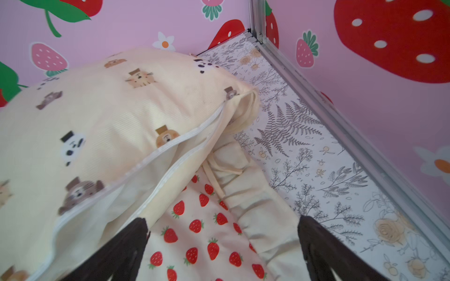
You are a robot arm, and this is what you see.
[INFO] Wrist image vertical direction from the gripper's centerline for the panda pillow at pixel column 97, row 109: up
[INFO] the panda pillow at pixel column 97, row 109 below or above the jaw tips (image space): above
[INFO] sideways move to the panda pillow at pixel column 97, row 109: left 14 cm
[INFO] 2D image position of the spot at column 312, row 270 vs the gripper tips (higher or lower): lower
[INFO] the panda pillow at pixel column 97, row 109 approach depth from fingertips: 10 cm
